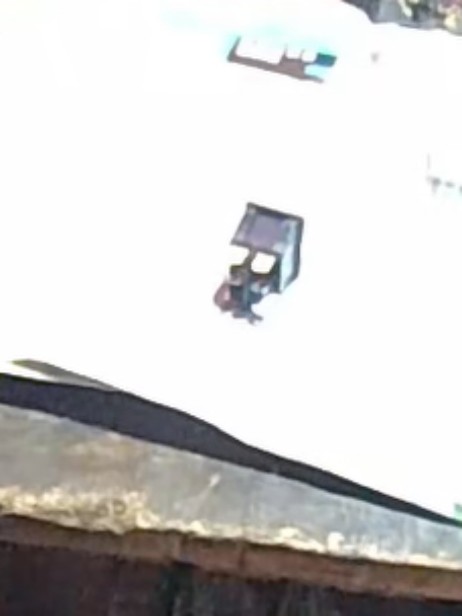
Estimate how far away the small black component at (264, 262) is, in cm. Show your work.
Edges: (278, 209), (246, 320)
Physical size ≈ 4.5 cm
Size in pixels = sqrt((278 - 246)^2 + (320 - 209)^2) = 116 px
Focal length ≈ 1140 px
Depth = focal length * physical size / size in pixels = 1140 * 4.5 / 116 = 44.2 cm
